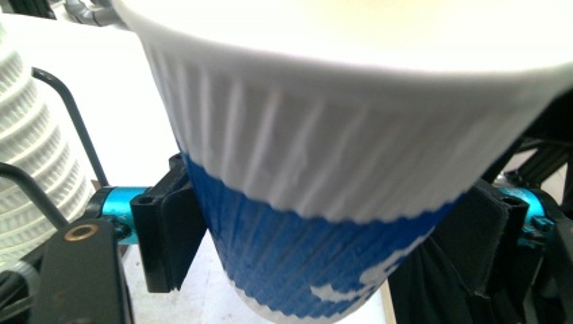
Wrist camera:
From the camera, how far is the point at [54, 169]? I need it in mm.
~168 millimetres
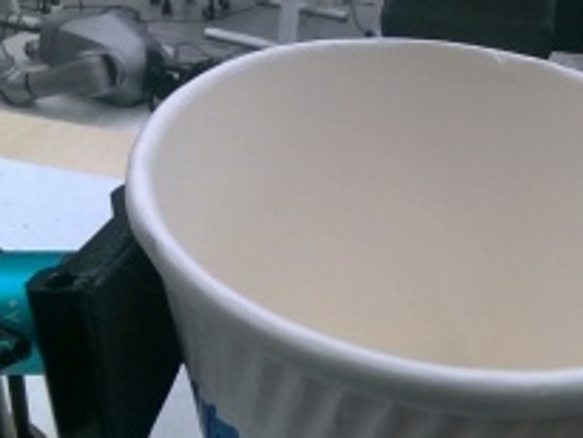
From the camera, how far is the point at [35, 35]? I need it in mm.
~2407 millimetres
